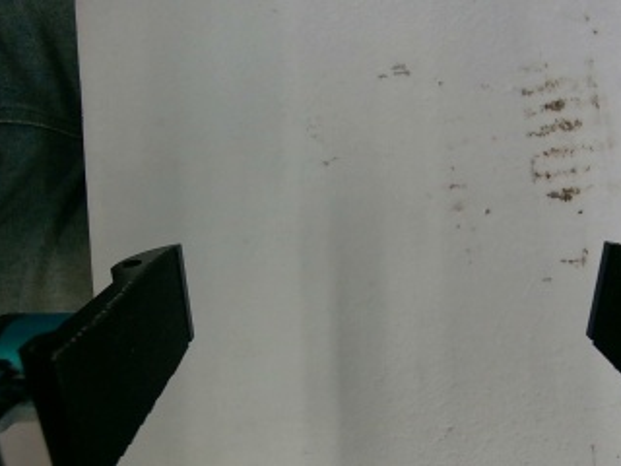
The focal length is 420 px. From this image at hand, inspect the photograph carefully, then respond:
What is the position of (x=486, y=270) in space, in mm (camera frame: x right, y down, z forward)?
(88, 19, 204)

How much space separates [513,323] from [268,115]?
16.1 centimetres

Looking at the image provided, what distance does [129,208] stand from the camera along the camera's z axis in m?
0.219

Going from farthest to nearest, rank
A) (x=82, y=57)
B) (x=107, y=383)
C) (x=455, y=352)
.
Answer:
(x=82, y=57), (x=455, y=352), (x=107, y=383)

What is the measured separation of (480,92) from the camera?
0.684 ft

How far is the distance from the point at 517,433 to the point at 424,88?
0.586ft

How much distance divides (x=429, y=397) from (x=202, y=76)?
0.646 feet

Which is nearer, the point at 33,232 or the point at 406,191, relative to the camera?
the point at 406,191

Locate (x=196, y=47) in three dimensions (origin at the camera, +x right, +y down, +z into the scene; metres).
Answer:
(-0.058, -0.095, 0.220)

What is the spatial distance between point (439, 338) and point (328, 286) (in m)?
0.060

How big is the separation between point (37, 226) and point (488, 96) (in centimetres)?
30.4

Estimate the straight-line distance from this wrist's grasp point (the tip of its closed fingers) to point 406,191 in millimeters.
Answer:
106

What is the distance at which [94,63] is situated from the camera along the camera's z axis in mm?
224

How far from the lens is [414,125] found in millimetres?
210

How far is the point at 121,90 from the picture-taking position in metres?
0.222

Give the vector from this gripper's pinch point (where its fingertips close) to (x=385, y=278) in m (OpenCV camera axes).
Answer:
(0.020, 0.016, 0.096)

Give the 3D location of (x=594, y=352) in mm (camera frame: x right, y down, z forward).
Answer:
(141, 60, 198)

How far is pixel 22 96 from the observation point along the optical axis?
1.026 feet

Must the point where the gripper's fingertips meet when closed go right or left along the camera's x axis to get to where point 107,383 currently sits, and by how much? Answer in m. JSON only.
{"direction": "left", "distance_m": 0.051}

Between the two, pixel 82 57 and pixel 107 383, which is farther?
pixel 82 57

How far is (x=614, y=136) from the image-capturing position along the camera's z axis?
0.665ft

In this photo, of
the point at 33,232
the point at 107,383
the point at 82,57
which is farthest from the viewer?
the point at 33,232

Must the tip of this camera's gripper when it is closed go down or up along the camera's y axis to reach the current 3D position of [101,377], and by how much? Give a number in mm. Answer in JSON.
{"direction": "down", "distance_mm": 17}

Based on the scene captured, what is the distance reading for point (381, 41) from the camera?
0.700 ft

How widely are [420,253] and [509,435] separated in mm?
100

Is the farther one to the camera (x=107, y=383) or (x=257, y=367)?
(x=257, y=367)

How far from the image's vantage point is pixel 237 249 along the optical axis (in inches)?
8.41
